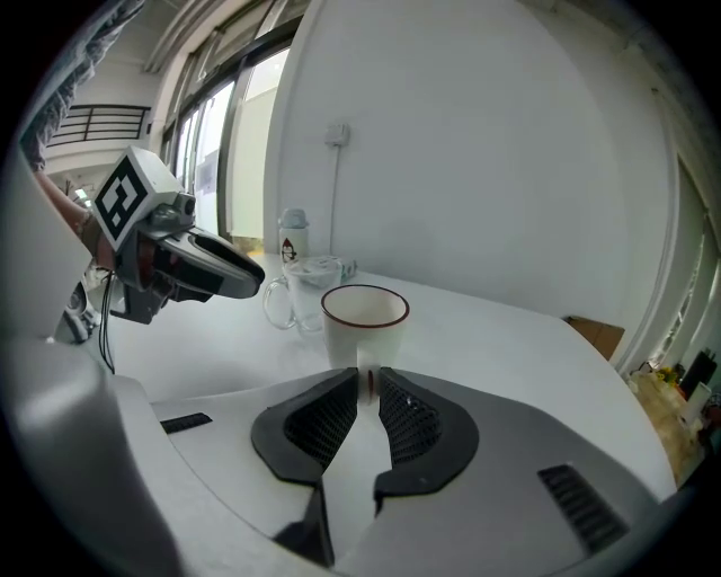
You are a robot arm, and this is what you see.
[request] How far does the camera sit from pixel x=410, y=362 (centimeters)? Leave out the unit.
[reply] 22.6
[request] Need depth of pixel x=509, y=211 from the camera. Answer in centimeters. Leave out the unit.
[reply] 43.4
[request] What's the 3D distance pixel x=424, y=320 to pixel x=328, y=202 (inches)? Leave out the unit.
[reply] 22.2
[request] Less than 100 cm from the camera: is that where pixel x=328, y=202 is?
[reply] Yes.
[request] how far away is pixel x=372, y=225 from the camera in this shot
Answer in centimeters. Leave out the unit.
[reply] 60.0
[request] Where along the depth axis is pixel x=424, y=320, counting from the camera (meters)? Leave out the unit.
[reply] 0.322
